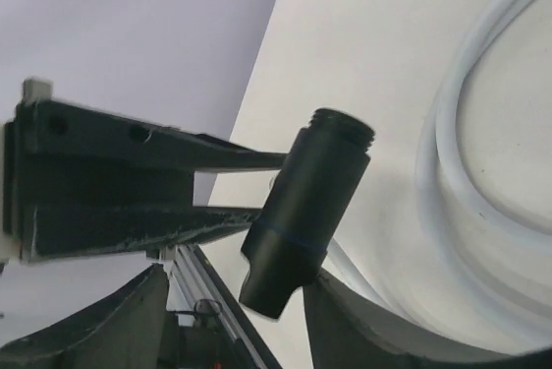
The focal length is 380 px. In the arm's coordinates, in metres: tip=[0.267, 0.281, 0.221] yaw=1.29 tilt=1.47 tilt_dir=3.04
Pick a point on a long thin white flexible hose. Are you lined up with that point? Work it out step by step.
Long thin white flexible hose: at (439, 142)
Spot straight below the gripper: (520, 327)
Offset right in the picture ≈ -0.006 m
Offset up in the picture ≈ 0.145 m
Picture right, in the arm's axes = (cos(yaw), sin(yaw)) = (cos(1.29), sin(1.29)) = (0.277, 0.961)
Picture up, in the arm's axes = (-sin(yaw), cos(yaw)) = (-0.961, 0.277)
Move = offset right * picture right + offset up * picture up = -0.006 * (0.277, 0.961) + 0.145 * (-0.961, 0.277) = (-0.141, 0.034) m
New position = tip + move = (0.267, 0.281) + (-0.141, 0.034) = (0.126, 0.315) m
Distance to move = sqrt((-0.141)^2 + 0.034^2) = 0.145 m
Lined up (within 0.02 m)? 0.145 >= 0.02, so no
